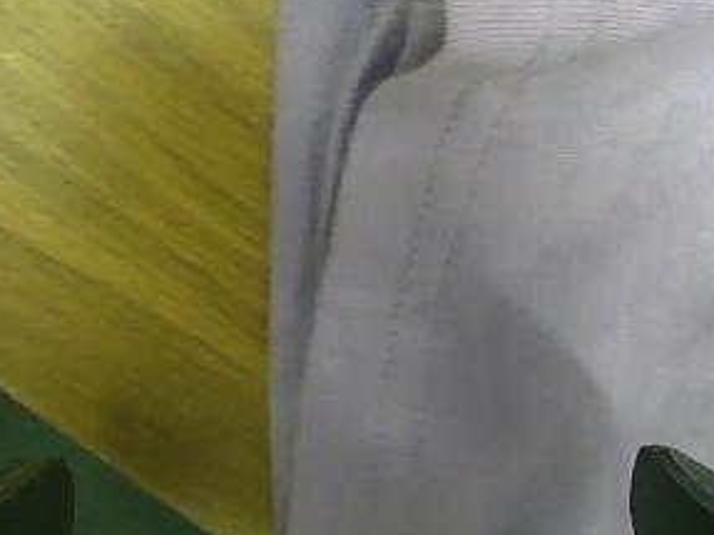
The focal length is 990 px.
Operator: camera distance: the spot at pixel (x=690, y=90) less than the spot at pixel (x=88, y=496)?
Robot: yes
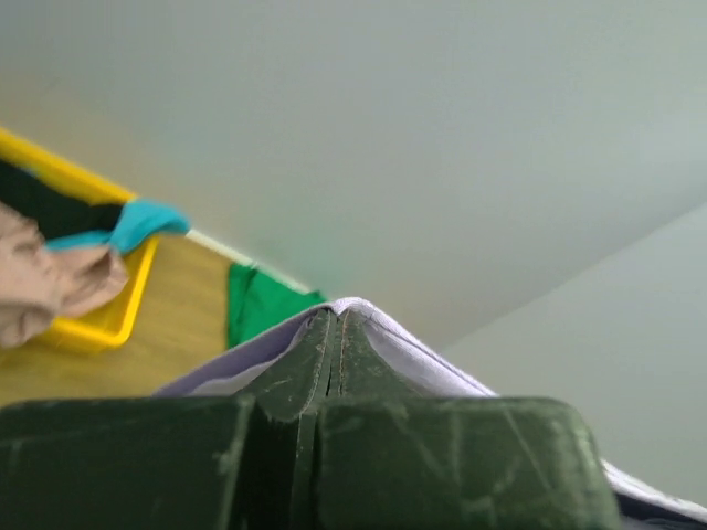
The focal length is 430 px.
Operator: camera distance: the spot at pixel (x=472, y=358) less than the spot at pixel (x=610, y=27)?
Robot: no
